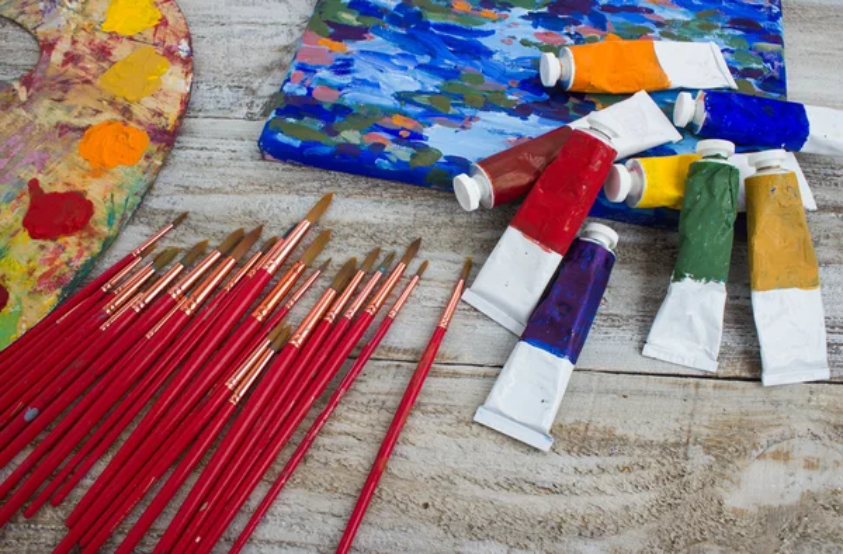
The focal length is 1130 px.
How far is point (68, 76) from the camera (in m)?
0.57
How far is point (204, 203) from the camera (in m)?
0.53
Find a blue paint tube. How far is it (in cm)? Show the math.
Position in the image: (551, 342)
Edge pixels: (509, 435), (607, 227)
Apparent size = sqrt((607 - 509)^2 + (435 - 227)^2) = 230 px
True size: about 9.4 cm
Depth = focal length * true size / apparent size = 1130 * 9.4 / 230 = 46.2 cm
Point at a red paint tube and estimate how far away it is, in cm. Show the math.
Position in the image: (544, 227)
Edge pixels: (491, 317), (611, 117)
Apparent size = sqrt((611 - 491)^2 + (317 - 117)^2) = 233 px
True size: about 10.0 cm
Depth = focal length * true size / apparent size = 1130 * 10.0 / 233 = 48.5 cm
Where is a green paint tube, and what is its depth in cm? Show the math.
Position in the image: (700, 265)
Edge pixels: (683, 363), (722, 141)
Apparent size = sqrt((722 - 683)^2 + (363 - 141)^2) = 225 px
True size: about 9.6 cm
Depth = focal length * true size / apparent size = 1130 * 9.6 / 225 = 48.2 cm
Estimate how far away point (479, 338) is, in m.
0.48
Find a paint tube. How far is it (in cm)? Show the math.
Position in the image: (783, 277)
Edge pixels: (769, 151), (797, 381)
Apparent size = sqrt((797 - 769)^2 + (381 - 151)^2) = 232 px
True size: about 9.8 cm
Depth = focal length * true size / apparent size = 1130 * 9.8 / 232 = 47.7 cm
